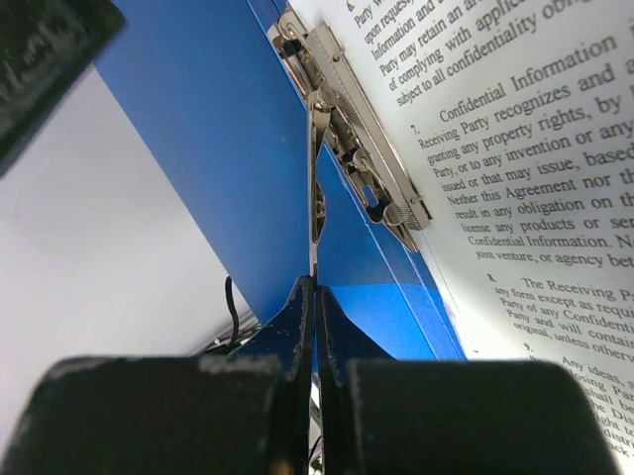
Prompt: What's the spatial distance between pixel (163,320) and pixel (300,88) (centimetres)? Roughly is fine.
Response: Roughly 66 centimetres.

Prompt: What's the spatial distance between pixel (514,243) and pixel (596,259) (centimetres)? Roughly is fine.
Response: Roughly 2 centimetres.

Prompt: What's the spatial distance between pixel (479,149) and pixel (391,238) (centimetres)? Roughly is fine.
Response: Roughly 7 centimetres.

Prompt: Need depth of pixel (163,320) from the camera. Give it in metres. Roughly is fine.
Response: Roughly 0.70 metres.

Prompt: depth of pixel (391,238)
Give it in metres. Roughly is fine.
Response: Roughly 0.15 metres.

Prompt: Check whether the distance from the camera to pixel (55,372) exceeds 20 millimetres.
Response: Yes.

